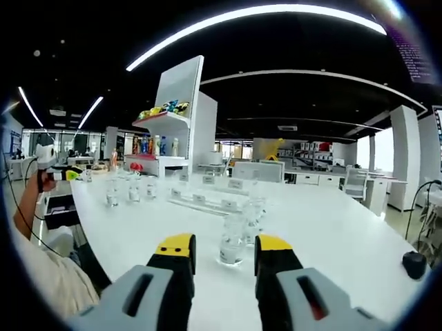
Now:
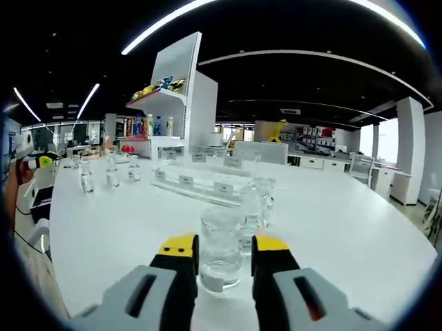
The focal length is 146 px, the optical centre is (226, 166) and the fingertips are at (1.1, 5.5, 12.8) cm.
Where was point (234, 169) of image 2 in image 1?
[235, 190]
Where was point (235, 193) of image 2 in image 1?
[239, 208]
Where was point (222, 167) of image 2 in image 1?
[226, 188]
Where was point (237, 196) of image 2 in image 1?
[240, 211]
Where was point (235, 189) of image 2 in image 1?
[238, 205]
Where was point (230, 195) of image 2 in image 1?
[233, 209]
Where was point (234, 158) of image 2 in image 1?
[236, 181]
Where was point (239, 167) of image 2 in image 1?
[240, 188]
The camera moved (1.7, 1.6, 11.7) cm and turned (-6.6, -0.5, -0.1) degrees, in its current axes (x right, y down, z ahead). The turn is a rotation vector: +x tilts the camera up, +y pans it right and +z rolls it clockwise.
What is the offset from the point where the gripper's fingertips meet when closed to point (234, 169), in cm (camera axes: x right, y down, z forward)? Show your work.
Match in image 1: (235, 190)
Lens distortion: small
Without the rotation = (235, 190) rotated by (6.6, 0.5, 0.1) degrees = (236, 173)
Shift in y = 173 - 169 = 4 px, too small to triangulate
Depth: about 37.4 cm
Right of the camera: about 1.9 cm
Down from the camera: about 1.0 cm
From the fingertips = (right, down, depth) - fingertips = (1.9, 1.0, 37.4) - (1.1, 5.5, 12.8) = (0.8, -4.5, 24.6) cm
Would the fingertips close on that exact spot? no
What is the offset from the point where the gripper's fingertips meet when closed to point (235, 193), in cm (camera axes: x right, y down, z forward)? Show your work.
Match in image 1: (239, 208)
Lens distortion: small
Without the rotation = (239, 208) rotated by (6.6, 0.5, 0.1) degrees = (240, 190)
Shift in x = 240 - 235 = 5 px, too small to triangulate
Depth: about 33.5 cm
Right of the camera: about 2.1 cm
Down from the camera: about 6.4 cm
From the fingertips = (right, down, depth) - fingertips = (2.1, 6.4, 33.5) - (1.1, 5.5, 12.8) = (1.0, 0.9, 20.7) cm
Would the fingertips close on that exact spot? no
